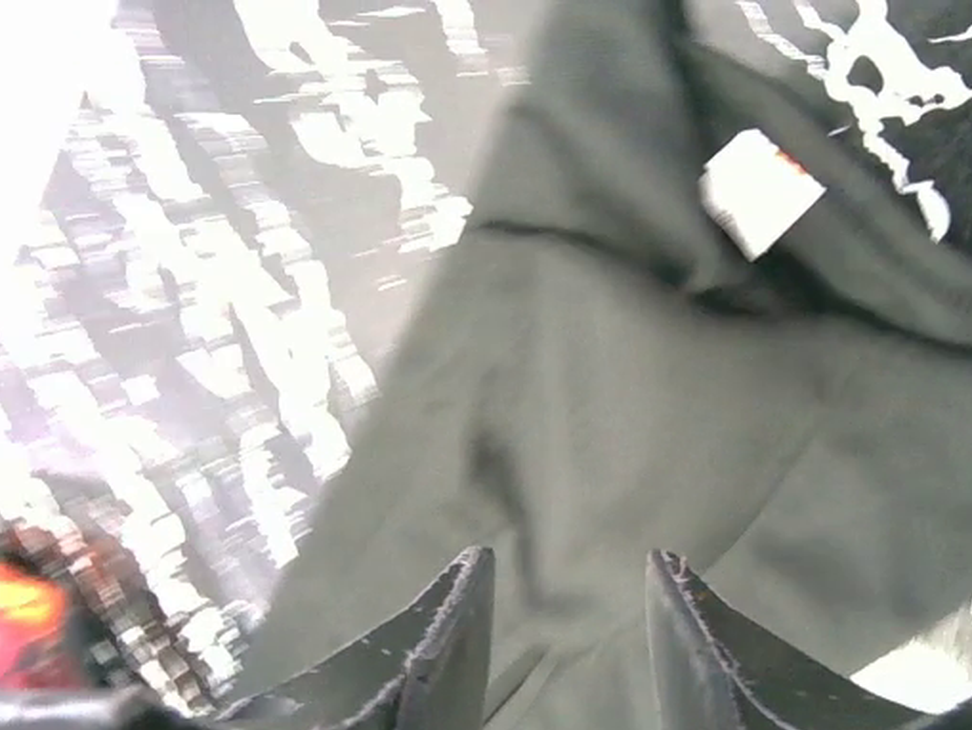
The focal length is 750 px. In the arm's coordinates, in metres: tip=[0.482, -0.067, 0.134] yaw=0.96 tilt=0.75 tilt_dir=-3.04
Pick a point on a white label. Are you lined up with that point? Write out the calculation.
White label: at (757, 192)
Where the gripper would land if it went straight down: (762, 420)
Offset right in the image ≈ -0.005 m
Offset up in the image ≈ 0.072 m
Image right, in the arm's axes = (cos(yaw), sin(yaw)) = (cos(0.96), sin(0.96)) = (0.574, 0.819)
Image up, in the arm's axes = (-sin(yaw), cos(yaw)) = (-0.819, 0.574)
Move = offset right × image right + offset up × image up = -0.005 × (0.574, 0.819) + 0.072 × (-0.819, 0.574) = (-0.062, 0.037) m
Goal = tip + move = (0.482, -0.067) + (-0.062, 0.037) = (0.420, -0.030) m
Distance to move = √((-0.062)² + 0.037²) = 0.072 m
Lined up (within 0.02 m)? 0.072 ≥ 0.02, so no
